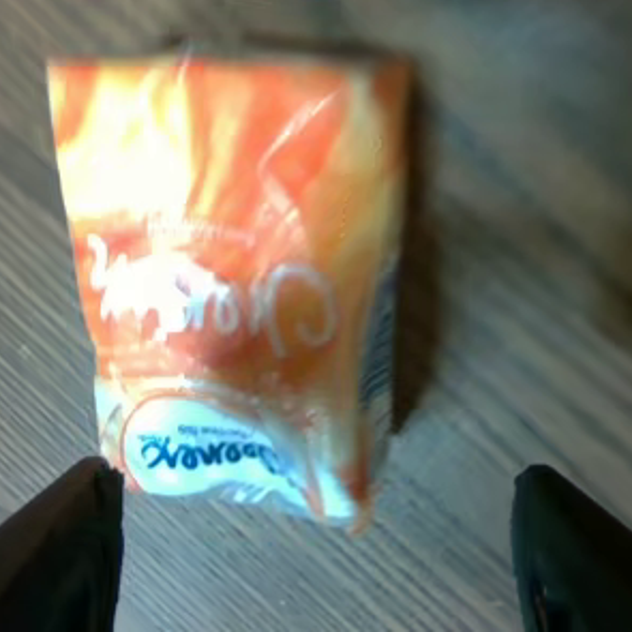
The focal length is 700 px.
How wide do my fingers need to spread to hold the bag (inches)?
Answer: 1.9 in
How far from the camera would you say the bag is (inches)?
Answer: 3.8 in
